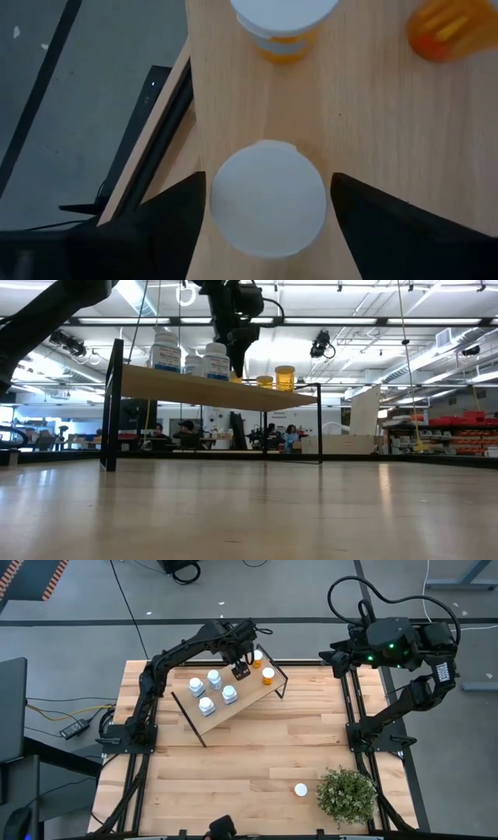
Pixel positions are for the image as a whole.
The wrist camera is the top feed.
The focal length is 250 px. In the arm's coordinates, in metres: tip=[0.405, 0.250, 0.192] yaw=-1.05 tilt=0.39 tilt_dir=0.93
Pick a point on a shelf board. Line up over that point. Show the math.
Shelf board: at (366, 116)
Where the gripper would land: (273, 185)
Error right in the picture ≈ 0.052 m
Error up in the picture ≈ 0.035 m
Picture right, in the arm's axes = (cos(yaw), sin(yaw)) = (cos(-1.05), sin(-1.05)) = (0.498, -0.867)
Picture up, in the arm's axes = (-sin(yaw), cos(yaw)) = (0.867, 0.498)
Move = error right × picture right + error up × picture up = 0.052 × (0.498, -0.867) + 0.035 × (0.867, 0.498) = (0.056, -0.028) m
Target = tip + move = (0.405, 0.250) + (0.056, -0.028) = (0.461, 0.222) m
Length of the move = √(0.056² + (-0.028)²) = 0.063 m
Lined up to begin with (within 0.02 m)? 0.063 ≥ 0.02, so no
